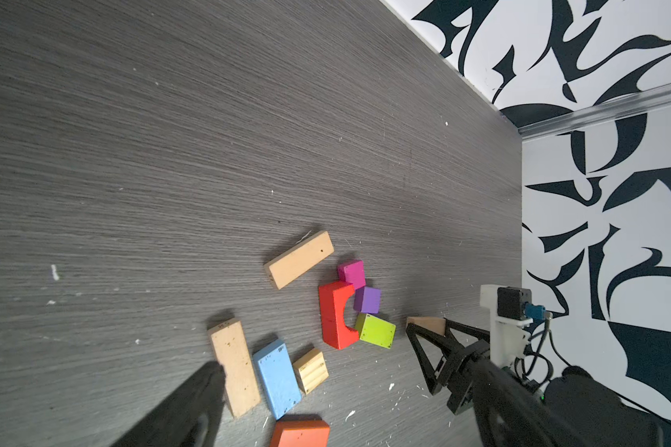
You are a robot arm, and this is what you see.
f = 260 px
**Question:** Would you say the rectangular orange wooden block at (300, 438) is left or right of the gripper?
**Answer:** left

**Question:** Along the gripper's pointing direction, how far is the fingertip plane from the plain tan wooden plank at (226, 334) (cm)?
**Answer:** 10.3cm

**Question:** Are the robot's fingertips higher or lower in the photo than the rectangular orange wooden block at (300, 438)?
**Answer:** higher

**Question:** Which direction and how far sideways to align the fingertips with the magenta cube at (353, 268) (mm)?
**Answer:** right by 12mm

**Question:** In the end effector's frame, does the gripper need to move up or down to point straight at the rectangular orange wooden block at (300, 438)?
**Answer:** down

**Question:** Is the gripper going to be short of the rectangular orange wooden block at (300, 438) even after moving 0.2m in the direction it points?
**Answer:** no

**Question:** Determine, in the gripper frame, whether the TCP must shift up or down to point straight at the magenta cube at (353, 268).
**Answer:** down

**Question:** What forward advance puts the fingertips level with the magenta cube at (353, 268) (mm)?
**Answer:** 200mm

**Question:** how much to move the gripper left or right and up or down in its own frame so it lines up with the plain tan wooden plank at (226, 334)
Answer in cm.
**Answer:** left by 10.0cm, down by 9.1cm

